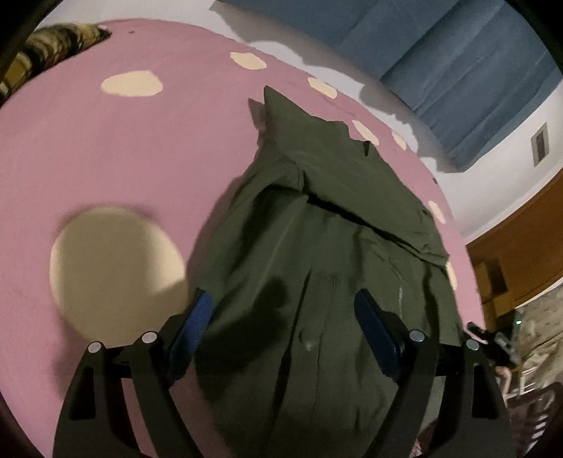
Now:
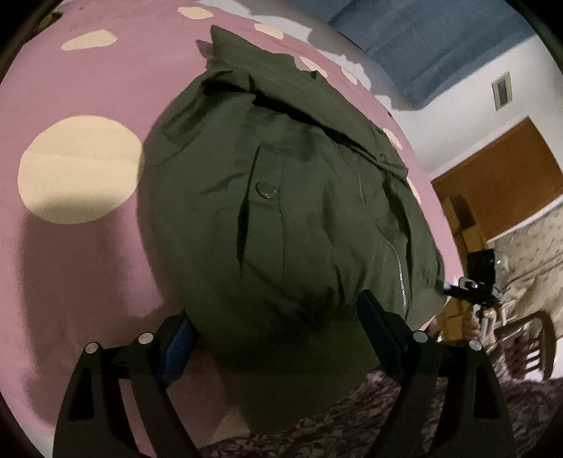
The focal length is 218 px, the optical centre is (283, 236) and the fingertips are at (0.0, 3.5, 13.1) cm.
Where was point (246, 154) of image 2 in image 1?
[294, 285]
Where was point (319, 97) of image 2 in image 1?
[371, 183]
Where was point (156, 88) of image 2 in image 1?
[202, 176]
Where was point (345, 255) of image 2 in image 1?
[368, 397]
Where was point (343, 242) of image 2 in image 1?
[371, 379]
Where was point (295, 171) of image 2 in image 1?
[341, 299]
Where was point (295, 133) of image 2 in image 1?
[346, 243]
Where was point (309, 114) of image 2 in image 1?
[361, 217]
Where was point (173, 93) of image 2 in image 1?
[221, 186]
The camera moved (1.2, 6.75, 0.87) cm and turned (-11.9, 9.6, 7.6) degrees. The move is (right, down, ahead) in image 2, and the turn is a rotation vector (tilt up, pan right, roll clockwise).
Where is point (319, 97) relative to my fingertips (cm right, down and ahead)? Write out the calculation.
Match in image 1: (371, 183)
Lens distortion: too large to triangulate
Estimated depth ≈ 25.8 cm
Right of the camera ≈ 5.0 cm
Down from the camera ≈ -19.6 cm
Offset = (right, down, depth) − fingertips = (5.0, -19.6, 25.8) − (0.0, 3.5, 13.1) = (5.0, -23.1, 12.7) cm
Between the fingers? no
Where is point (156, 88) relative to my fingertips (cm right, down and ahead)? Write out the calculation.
Match in image 1: (202, 176)
Lens distortion: too large to triangulate
Estimated depth ≈ 15.7 cm
Right of the camera ≈ -13.1 cm
Down from the camera ≈ -15.2 cm
Offset = (right, down, depth) − fingertips = (-13.1, -15.2, 15.7) − (0.0, 3.5, 13.1) = (-13.1, -18.7, 2.6) cm
Between the fingers? no
